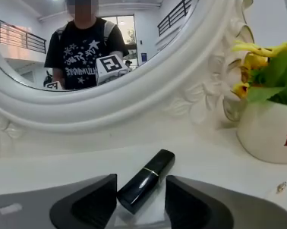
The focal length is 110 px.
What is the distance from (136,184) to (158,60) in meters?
0.134

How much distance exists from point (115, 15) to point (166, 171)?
4.053 metres

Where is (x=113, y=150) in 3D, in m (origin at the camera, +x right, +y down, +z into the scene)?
(-0.046, 0.055, 0.167)

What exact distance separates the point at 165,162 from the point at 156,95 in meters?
0.079

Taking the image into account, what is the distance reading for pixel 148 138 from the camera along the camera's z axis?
173 millimetres

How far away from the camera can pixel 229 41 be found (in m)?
0.134

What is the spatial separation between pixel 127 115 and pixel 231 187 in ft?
0.479

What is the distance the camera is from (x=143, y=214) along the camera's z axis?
78 millimetres

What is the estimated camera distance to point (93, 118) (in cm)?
13.6

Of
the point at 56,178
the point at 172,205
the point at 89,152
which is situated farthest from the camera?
the point at 89,152

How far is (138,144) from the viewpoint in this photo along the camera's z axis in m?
0.173

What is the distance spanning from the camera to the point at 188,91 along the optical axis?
0.159 m

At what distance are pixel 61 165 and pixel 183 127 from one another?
0.659 feet

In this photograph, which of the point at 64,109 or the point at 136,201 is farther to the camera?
the point at 64,109

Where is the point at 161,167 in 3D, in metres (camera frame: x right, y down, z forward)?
(0.019, 0.053, 0.107)

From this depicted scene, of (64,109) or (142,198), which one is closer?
(142,198)

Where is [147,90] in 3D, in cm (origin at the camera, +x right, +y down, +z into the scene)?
(0.5, -2.9, 13.6)

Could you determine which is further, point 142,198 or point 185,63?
point 185,63

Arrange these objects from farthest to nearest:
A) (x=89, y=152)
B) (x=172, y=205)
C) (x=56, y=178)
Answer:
(x=89, y=152), (x=56, y=178), (x=172, y=205)

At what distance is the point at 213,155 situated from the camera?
14.0 cm

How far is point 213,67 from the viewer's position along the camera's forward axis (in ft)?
0.494

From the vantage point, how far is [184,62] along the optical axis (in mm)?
132

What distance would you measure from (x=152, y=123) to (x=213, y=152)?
99mm
